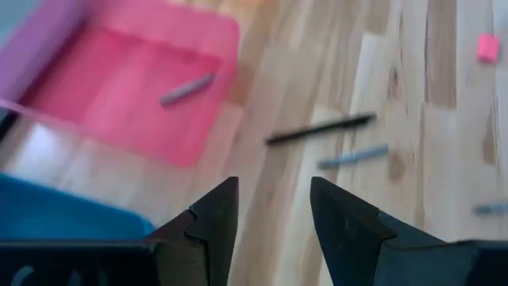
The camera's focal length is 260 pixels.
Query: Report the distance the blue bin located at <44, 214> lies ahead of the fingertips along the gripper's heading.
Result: About 0.143 meters.
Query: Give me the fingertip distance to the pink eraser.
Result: About 0.437 meters.
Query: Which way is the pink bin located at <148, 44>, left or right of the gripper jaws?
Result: Left.
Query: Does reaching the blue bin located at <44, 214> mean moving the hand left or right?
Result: Left.
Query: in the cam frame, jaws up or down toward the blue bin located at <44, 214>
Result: Down.
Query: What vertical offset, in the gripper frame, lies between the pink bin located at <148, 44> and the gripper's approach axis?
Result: Up: 0.066 meters.
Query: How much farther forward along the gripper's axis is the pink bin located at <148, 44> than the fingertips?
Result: About 0.307 meters.
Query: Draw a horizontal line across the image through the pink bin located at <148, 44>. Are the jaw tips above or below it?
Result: Below.
